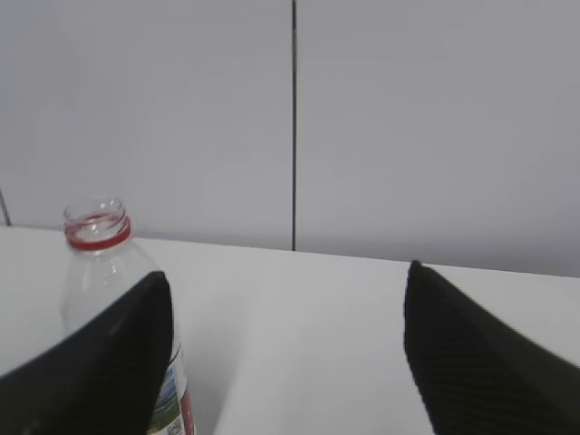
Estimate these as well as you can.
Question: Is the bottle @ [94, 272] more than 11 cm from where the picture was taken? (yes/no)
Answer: yes

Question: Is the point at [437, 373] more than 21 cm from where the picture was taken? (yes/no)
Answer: no

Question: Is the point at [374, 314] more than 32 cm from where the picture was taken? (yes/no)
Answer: yes

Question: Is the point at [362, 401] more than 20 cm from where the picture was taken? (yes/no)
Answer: yes

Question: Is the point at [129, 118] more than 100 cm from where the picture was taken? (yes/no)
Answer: no

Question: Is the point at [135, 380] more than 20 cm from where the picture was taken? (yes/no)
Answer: no

